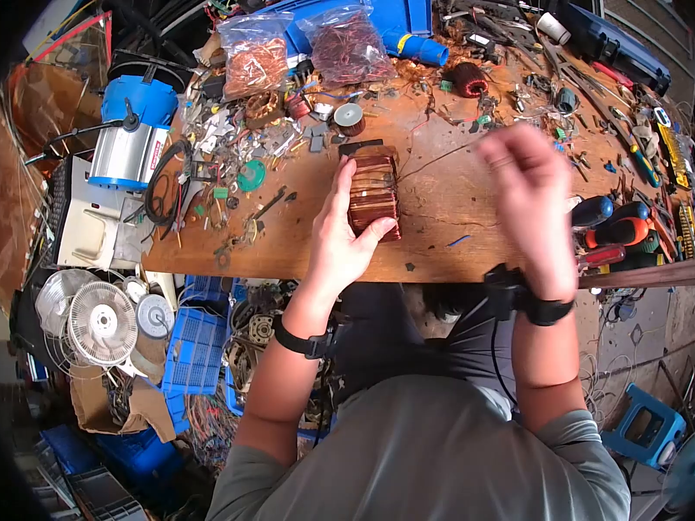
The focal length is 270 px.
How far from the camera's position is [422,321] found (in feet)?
3.509

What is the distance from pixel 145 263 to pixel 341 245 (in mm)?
634

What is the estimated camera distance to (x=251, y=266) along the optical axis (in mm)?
496

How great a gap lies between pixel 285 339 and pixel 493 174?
0.985 feet

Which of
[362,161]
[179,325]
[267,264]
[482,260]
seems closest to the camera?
[362,161]

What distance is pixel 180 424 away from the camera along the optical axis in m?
1.180

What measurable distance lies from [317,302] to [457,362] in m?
0.346

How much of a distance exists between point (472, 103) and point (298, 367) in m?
0.537

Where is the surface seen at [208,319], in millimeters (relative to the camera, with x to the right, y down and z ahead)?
(-650, 273, 1106)

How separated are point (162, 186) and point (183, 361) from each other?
2.473ft

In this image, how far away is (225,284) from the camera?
120.4 centimetres

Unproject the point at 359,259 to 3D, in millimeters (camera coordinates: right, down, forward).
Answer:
(13, -2, 306)

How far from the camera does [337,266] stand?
30.1 cm

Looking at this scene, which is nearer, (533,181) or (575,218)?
(533,181)

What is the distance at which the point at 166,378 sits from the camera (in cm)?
85.0

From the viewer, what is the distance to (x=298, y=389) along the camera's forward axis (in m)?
0.323

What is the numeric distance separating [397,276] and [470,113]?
33.1 cm

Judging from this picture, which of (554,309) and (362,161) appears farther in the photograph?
(362,161)

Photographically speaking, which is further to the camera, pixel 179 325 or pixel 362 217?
pixel 179 325

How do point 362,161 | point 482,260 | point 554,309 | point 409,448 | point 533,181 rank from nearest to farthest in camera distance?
point 533,181 → point 554,309 → point 409,448 → point 362,161 → point 482,260

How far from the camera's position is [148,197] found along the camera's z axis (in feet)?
1.856

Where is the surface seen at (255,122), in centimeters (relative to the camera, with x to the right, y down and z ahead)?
(-19.6, -28.4, 48.0)

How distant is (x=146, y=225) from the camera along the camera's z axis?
59.5cm
